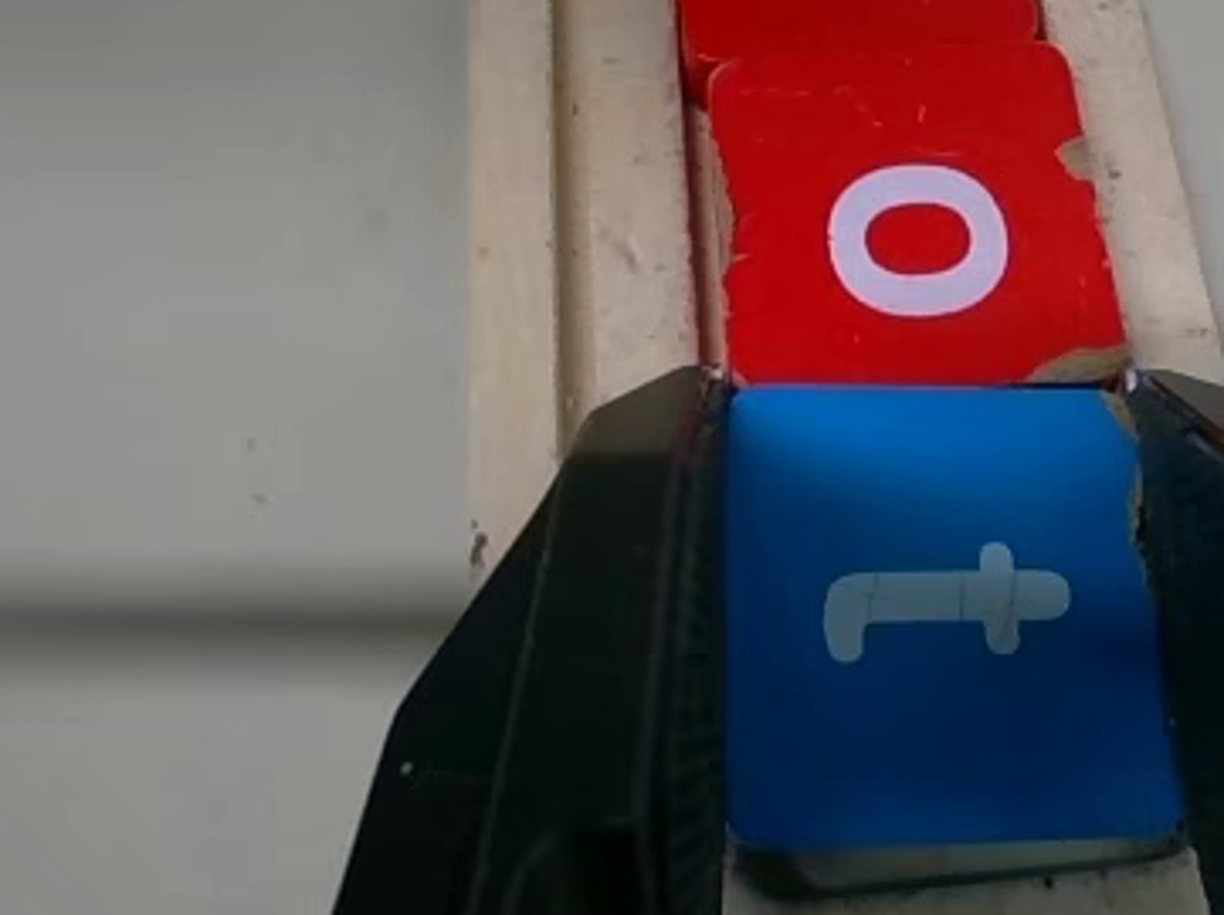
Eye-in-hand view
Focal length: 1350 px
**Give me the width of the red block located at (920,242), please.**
Just about 27 millimeters.

